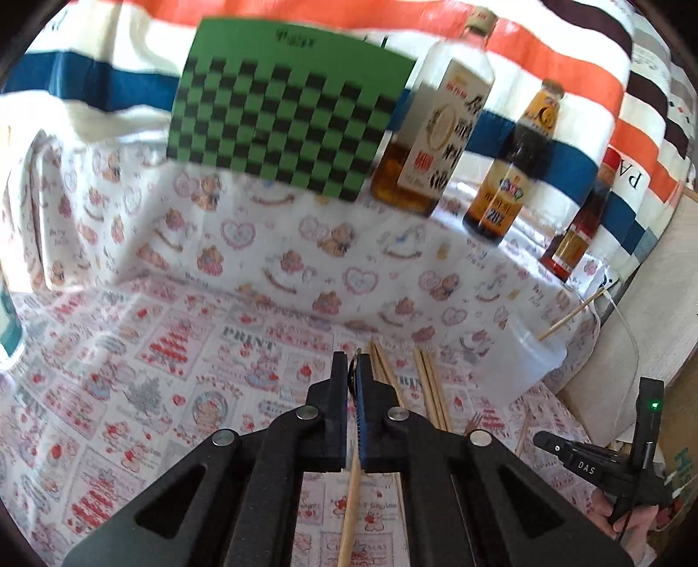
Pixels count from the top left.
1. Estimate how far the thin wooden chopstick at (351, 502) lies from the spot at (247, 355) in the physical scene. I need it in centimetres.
roughly 15.4 cm
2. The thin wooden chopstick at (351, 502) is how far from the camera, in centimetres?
roughly 14.8 cm
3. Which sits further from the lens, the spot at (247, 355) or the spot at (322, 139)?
the spot at (247, 355)
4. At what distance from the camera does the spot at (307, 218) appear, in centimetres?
roughly 23.4 cm
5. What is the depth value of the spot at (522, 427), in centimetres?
roughly 26.0 cm
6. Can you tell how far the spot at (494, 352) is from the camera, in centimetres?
roughly 28.8 cm
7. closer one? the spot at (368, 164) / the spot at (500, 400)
the spot at (368, 164)
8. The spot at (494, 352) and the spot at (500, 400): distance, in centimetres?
roughly 6.5 cm
